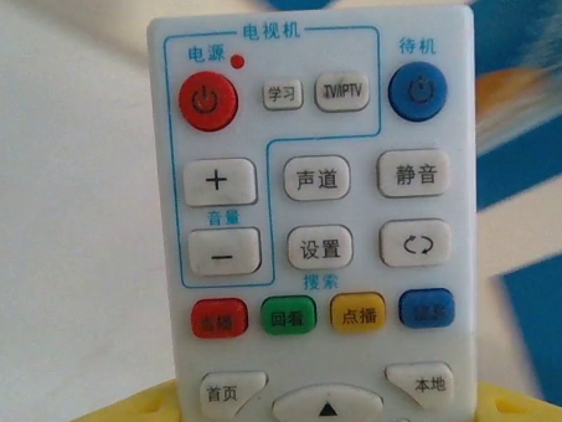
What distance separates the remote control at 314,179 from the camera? 70 mm
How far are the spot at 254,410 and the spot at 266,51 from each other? 53 mm
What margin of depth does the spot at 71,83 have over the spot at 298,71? 407 mm
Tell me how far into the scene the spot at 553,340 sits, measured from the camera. 670 mm
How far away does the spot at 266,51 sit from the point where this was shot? 70 mm
